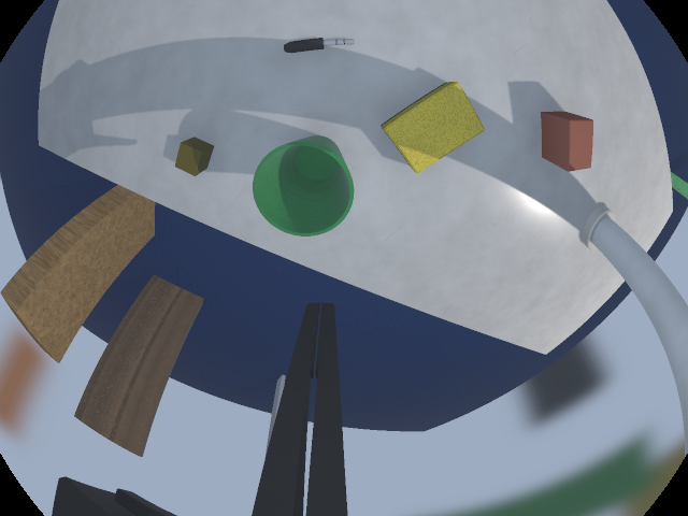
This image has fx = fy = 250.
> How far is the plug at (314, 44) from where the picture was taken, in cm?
17.2 centimeters
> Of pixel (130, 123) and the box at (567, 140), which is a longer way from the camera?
Pixel (130, 123)
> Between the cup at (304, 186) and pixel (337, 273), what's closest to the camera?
The cup at (304, 186)
